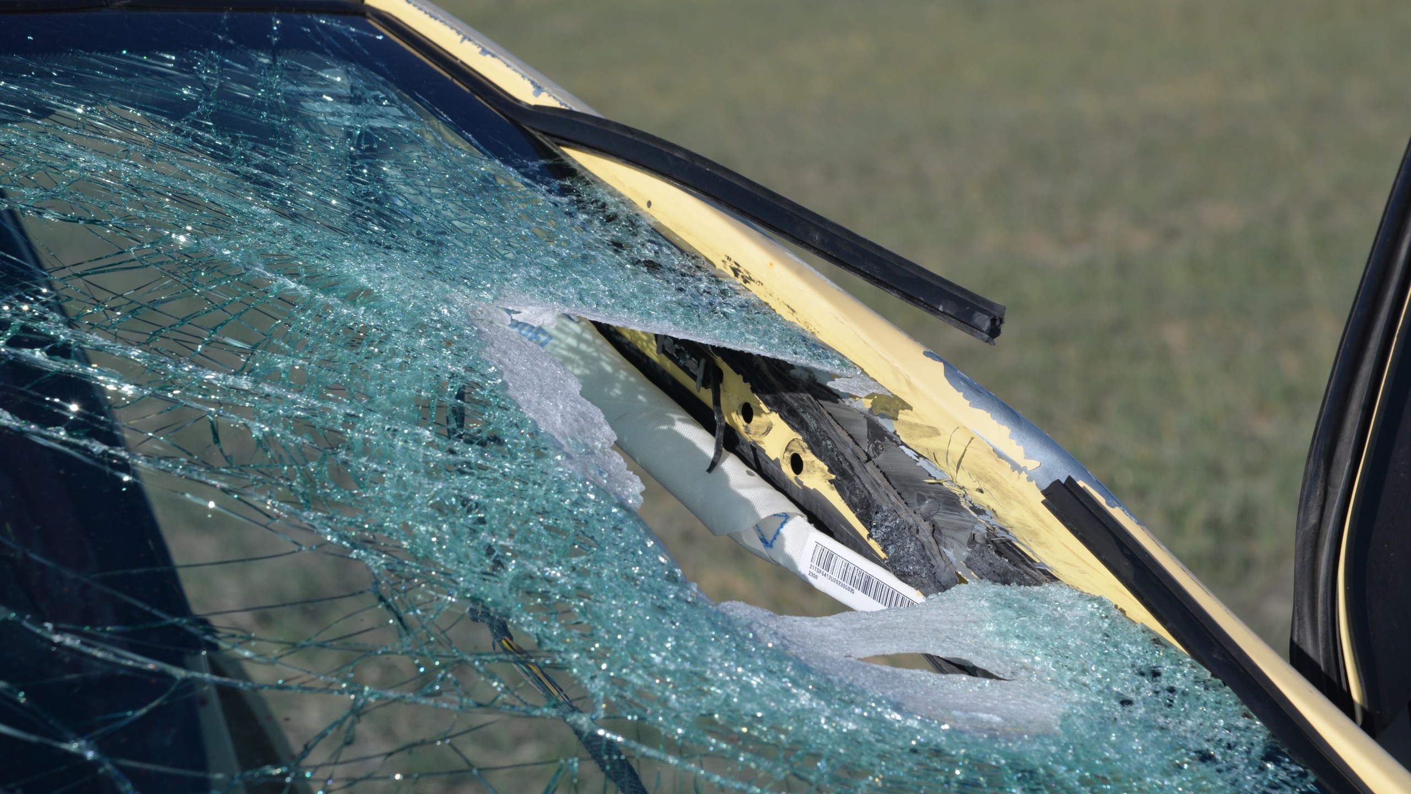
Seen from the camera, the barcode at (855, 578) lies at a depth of 77.1cm.
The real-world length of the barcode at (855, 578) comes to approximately 6.5cm.
